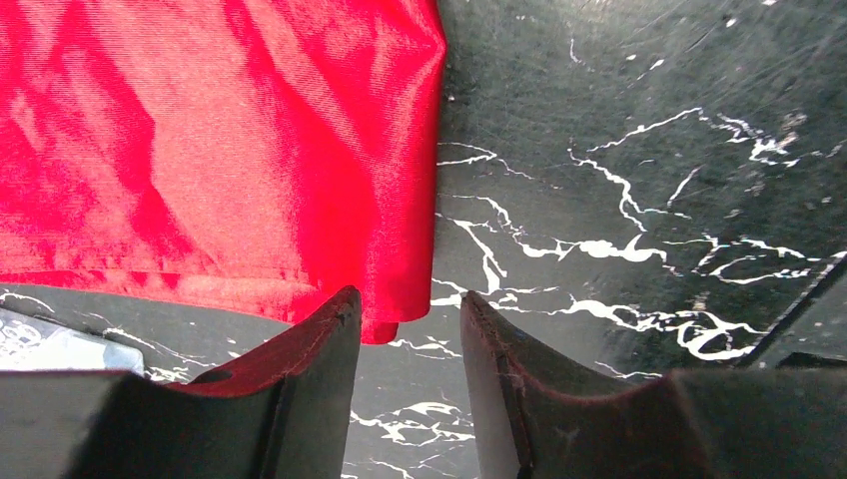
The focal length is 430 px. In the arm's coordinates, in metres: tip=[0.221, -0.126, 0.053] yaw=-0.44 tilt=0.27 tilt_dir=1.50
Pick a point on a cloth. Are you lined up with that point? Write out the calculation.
Cloth: pixel (219, 125)
Going straight down, the gripper lands at: (414, 258)
Offset right in the image ≈ -0.076 m
Offset up in the image ≈ 0.043 m
Image right, in the arm's axes = (cos(yaw), sin(yaw)) = (cos(-0.44), sin(-0.44)) = (0.905, -0.426)
Image up, in the arm's axes = (-sin(yaw), cos(yaw)) = (0.426, 0.905)
Move = offset right × image right + offset up × image up = -0.076 × (0.905, -0.426) + 0.043 × (0.426, 0.905) = (-0.050, 0.071) m
Goal = tip + move = (0.221, -0.126) + (-0.050, 0.071) = (0.171, -0.055) m
Length of the move = √((-0.050)² + 0.071²) = 0.087 m
Lined up (within 0.02 m)? 0.087 ≥ 0.02, so no
